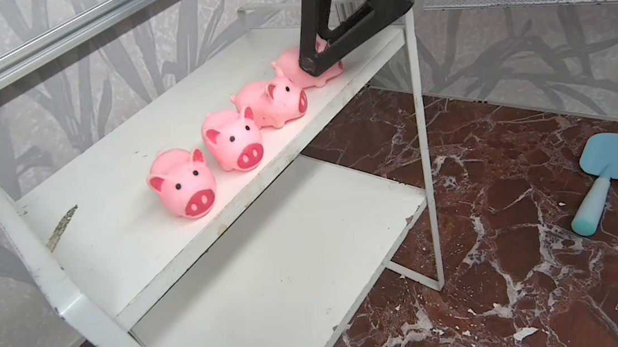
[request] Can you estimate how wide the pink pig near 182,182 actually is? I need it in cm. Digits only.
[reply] 2.9
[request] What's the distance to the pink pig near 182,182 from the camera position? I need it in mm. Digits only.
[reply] 198
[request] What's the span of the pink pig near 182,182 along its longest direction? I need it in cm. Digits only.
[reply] 4.2
